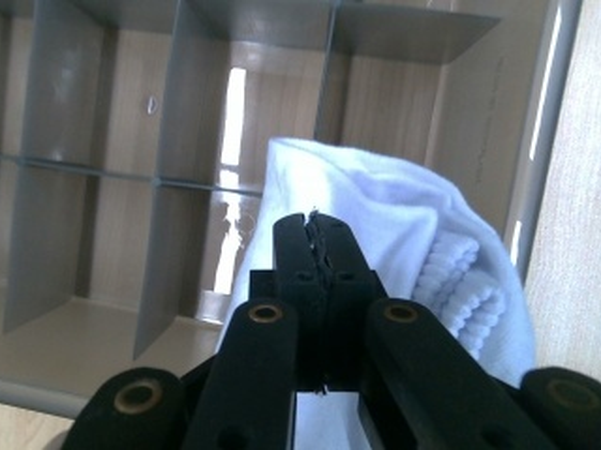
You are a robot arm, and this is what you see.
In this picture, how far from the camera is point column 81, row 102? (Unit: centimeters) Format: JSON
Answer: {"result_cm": 18.8}
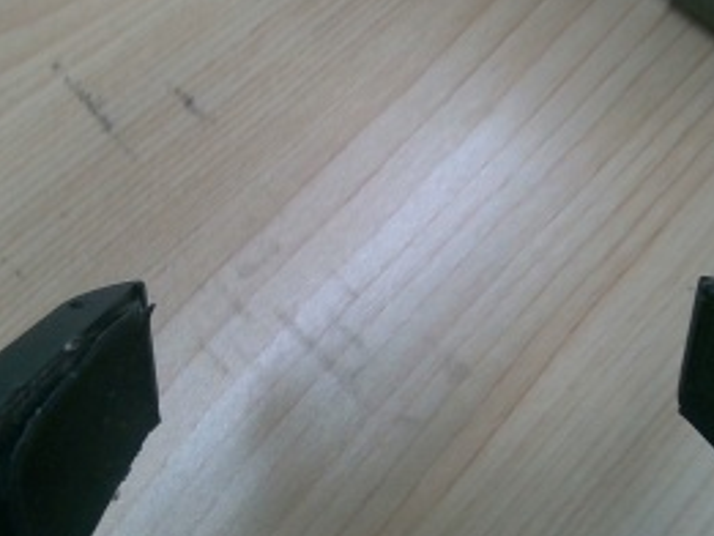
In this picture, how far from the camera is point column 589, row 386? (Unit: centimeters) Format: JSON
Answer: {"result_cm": 13.7}
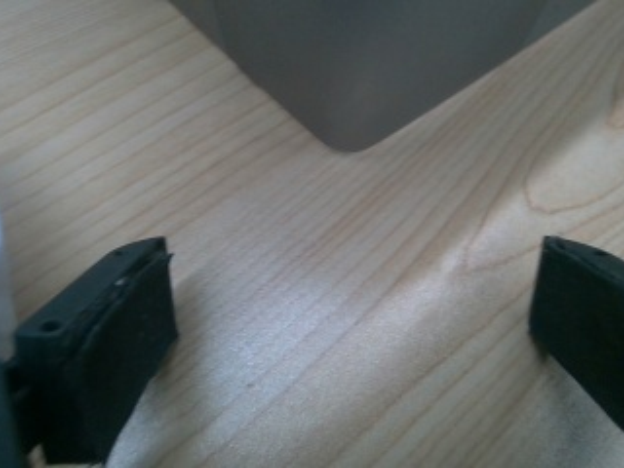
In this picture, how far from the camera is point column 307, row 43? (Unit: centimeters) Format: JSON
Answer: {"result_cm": 9.5}
